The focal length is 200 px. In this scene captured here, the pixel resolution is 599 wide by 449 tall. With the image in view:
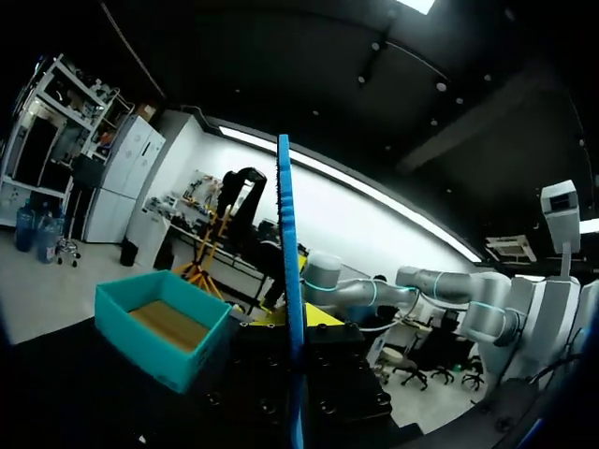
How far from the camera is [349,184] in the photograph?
3.238 meters

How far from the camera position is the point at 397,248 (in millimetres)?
3282

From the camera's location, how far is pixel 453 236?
9.933 feet

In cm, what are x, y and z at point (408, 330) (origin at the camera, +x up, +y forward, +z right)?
(-200.2, 308.6, 218.8)

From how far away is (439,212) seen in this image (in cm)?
303.8

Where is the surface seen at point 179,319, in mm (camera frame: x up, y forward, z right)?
(-325, 566, -427)

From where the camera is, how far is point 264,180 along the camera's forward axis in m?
2.356

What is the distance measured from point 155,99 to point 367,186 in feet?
13.169

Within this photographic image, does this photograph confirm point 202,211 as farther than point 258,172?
Yes

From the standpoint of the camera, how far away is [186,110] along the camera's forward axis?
8.684 feet

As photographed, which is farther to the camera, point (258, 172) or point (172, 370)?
point (258, 172)

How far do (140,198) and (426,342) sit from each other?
4646 millimetres

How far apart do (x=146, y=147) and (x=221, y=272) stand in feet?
7.701

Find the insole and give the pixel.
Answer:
(288, 261)

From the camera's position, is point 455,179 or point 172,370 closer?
point 172,370

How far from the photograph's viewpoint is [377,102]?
79.77 inches

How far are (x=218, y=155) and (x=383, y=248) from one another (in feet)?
11.222

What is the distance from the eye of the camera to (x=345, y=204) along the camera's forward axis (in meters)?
3.274
